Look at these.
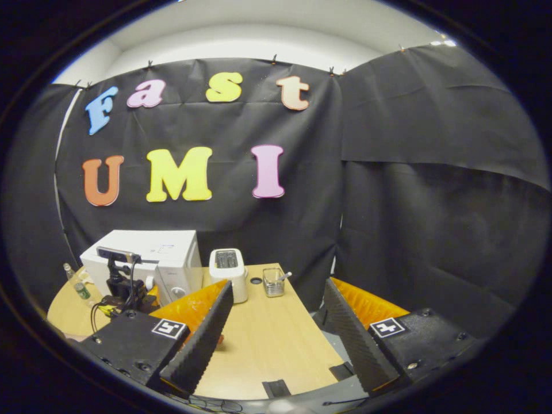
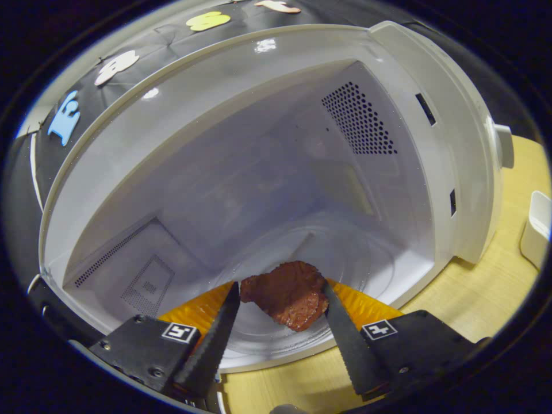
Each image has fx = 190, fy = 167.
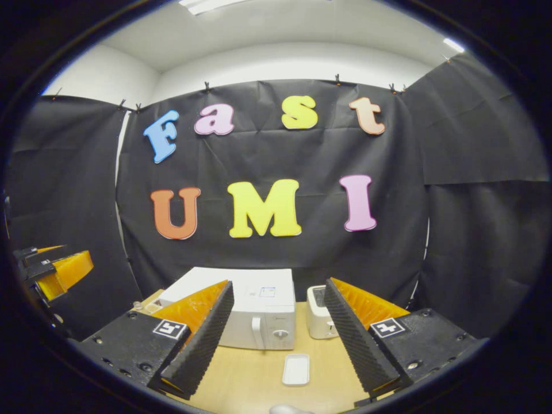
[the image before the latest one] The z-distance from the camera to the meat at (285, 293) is 4.5 in.
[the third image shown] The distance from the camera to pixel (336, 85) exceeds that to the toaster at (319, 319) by 16.2 in.
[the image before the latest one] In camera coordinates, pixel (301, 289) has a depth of 4.4 in.
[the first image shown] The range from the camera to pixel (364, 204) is 36.5 in.
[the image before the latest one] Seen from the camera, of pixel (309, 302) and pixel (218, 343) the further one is pixel (309, 302).
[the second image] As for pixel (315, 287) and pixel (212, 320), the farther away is pixel (315, 287).
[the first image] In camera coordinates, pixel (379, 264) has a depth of 31.8 in.
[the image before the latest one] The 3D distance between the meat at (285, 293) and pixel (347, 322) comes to 2.0 in.
